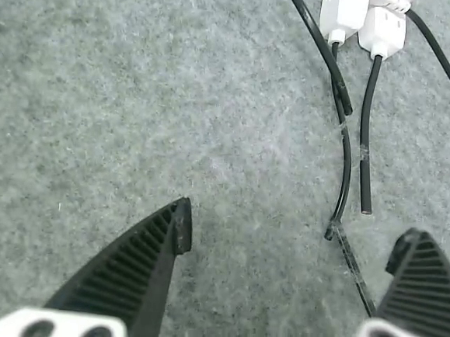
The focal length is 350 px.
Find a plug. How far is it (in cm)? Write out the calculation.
Location: (382, 33)
Endpoints: (381, 7), (381, 56)
Apparent span = 56 - 7 = 49 px
Actual span ~ 3.3 cm
Distance = focal length * actual span / apparent span = 350 * 3.3 / 49 = 23.6 cm
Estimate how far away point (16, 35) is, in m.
0.156
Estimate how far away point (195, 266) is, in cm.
15.6
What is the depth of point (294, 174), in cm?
18.9
